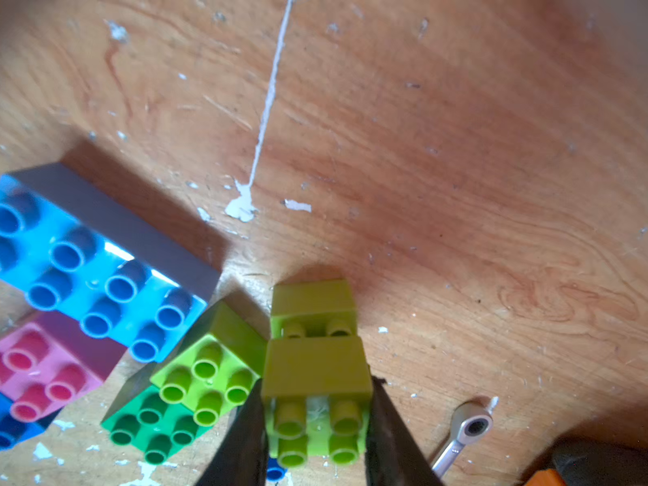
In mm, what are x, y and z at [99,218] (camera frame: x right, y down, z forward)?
(-70, -7, 84)

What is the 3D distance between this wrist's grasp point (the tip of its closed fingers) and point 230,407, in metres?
0.043

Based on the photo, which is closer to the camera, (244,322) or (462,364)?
(244,322)

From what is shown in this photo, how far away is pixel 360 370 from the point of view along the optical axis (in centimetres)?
8.5

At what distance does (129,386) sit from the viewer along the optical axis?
11.8 cm

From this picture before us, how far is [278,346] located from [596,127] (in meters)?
0.138

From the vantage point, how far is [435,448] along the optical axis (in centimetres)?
16.7

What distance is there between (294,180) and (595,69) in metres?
0.110

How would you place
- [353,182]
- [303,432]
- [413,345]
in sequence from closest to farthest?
1. [303,432]
2. [353,182]
3. [413,345]

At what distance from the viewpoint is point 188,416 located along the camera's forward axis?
0.112 meters

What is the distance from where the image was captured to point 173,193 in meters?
0.096

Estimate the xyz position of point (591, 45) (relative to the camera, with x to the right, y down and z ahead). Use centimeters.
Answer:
(9.0, -6.2, 9.2)

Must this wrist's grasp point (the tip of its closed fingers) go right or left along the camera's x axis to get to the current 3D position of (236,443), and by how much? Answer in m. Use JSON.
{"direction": "left", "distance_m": 0.021}

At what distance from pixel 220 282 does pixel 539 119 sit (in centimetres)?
13.3

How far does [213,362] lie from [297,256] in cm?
4.7

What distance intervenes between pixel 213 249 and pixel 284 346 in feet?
0.145

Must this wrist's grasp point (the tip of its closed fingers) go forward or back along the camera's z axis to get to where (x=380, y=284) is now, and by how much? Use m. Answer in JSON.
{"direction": "forward", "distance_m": 0.023}

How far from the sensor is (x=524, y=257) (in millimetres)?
121

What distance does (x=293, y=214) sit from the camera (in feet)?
0.338

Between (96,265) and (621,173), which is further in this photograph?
(621,173)

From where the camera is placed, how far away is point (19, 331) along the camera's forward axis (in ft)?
0.293

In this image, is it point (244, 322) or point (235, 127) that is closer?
point (235, 127)

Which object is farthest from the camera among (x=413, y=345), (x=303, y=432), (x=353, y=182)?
(x=413, y=345)

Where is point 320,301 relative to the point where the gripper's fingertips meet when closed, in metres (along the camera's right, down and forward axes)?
(0.000, -0.028, 0.009)

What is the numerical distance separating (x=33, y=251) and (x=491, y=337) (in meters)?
0.184

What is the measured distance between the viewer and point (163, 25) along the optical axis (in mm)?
78

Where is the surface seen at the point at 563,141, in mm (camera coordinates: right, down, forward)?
(90, -36, 103)
